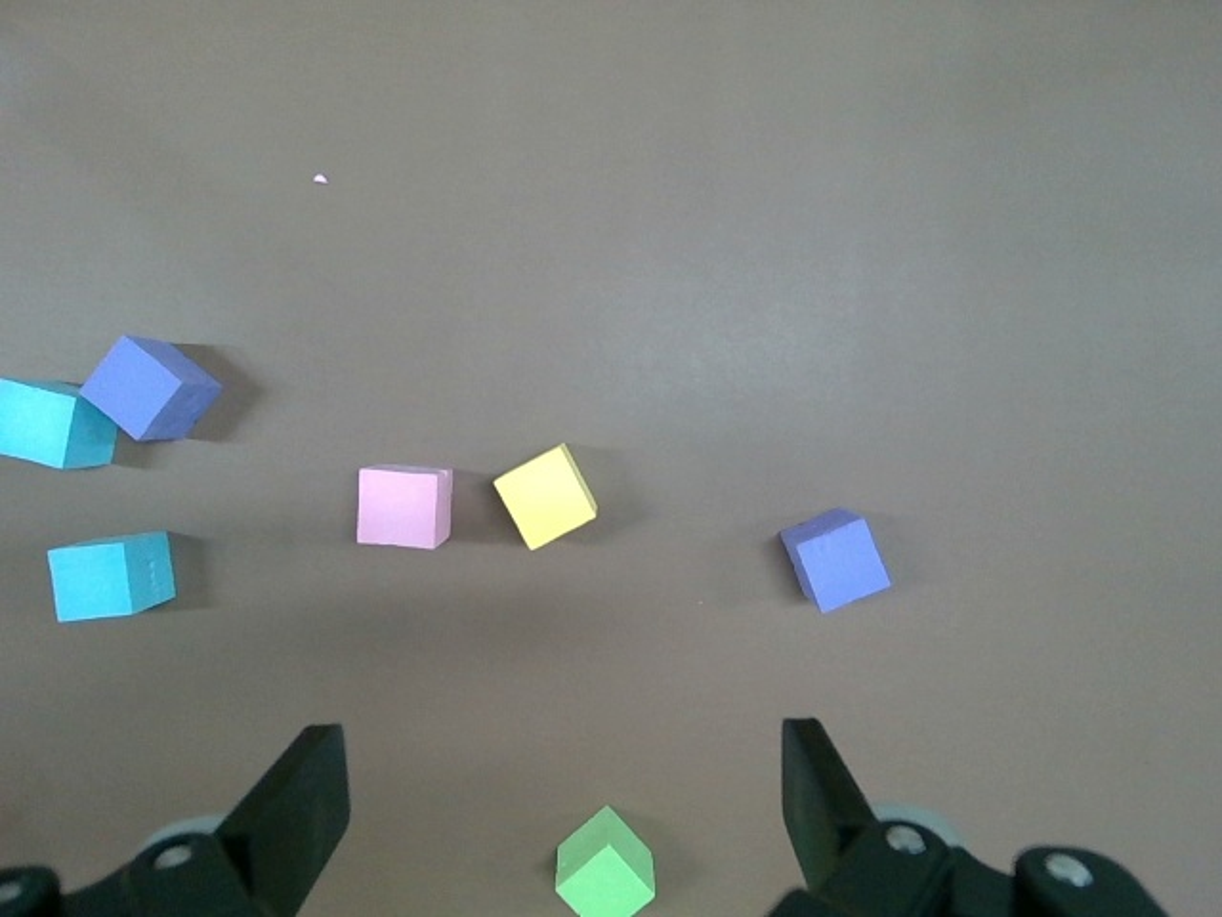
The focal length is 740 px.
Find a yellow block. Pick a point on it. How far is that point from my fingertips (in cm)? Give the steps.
Where the fingertips would meet: at (566, 730), depth ≈ 16.4 cm
Yellow block: at (548, 501), depth ≈ 57.6 cm
Forward = object depth - fingertip depth = 57.6 - 16.4 = 41.2 cm
Right of the fingertips ≈ -4.1 cm
Down from the fingertips ≈ -2.9 cm
Total distance = sqrt(forward^2 + right^2 + down^2) = sqrt(41.2^2 + (-4.1)^2 + (-2.9)^2) = 41.5 cm
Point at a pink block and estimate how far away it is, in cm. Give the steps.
Location: (405, 501)
Opposite edges: (403, 544), (406, 466)
Apparent span = sqrt((406 - 403)^2 + (544 - 466)^2) = 78 px
Actual span ≈ 6.1 cm
Depth = focal length * actual span / apparent span = 740 * 6.1 / 78 = 57.9 cm
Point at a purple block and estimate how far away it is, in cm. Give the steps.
Location: (146, 383)
Opposite edges: (121, 426), (180, 353)
Apparent span = sqrt((180 - 121)^2 + (426 - 353)^2) = 94 px
Actual span ≈ 7.3 cm
Depth = focal length * actual span / apparent span = 740 * 7.3 / 94 = 57.5 cm
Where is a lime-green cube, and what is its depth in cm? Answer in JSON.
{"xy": [604, 864], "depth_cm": 60.0}
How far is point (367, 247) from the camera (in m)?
0.619
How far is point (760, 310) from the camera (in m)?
0.619
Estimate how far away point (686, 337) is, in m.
0.622
